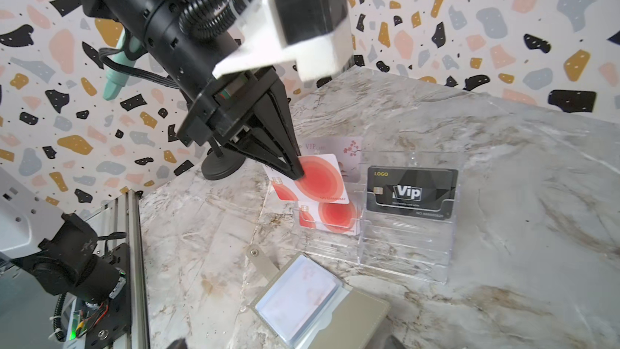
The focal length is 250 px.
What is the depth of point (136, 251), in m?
0.501
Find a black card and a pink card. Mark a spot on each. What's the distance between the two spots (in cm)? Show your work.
Black card: at (410, 191), depth ~ 29.4 cm
Pink card: at (321, 187), depth ~ 26.7 cm
Gap across the image ~ 10.9 cm
Depth gap = 29.4 - 26.7 = 2.7 cm
Distance = sqrt(gap across the image**2 + depth gap**2) = sqrt(10.9**2 + 2.7**2) = 11.2 cm
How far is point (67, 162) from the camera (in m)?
0.594
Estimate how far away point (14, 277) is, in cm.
58.1
